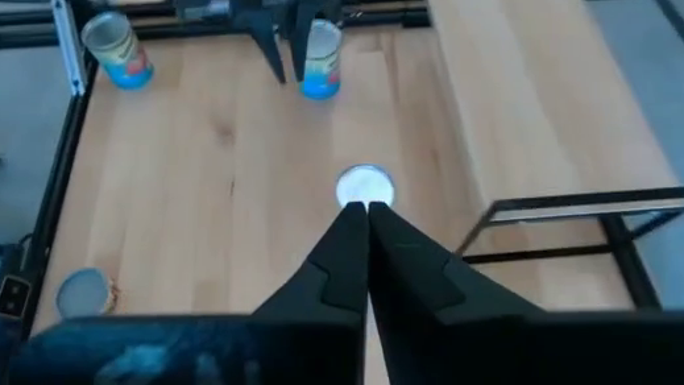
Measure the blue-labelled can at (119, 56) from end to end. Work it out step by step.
Physical size ≈ 11.4 cm
Edges: (98, 16), (136, 87)
Size in pixels = sqrt((136 - 98)^2 + (87 - 16)^2) = 81 px
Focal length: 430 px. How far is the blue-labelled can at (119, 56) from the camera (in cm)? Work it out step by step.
Distance from the camera = focal length * physical size / size in pixels = 430 * 11.4 / 81 = 60.5 cm
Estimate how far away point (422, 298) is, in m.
0.066
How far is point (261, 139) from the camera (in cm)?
62.7
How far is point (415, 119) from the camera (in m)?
0.639
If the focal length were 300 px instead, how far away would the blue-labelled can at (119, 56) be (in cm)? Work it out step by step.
Distance from the camera = focal length * physical size / size in pixels = 300 * 11.4 / 81 = 42.2 cm
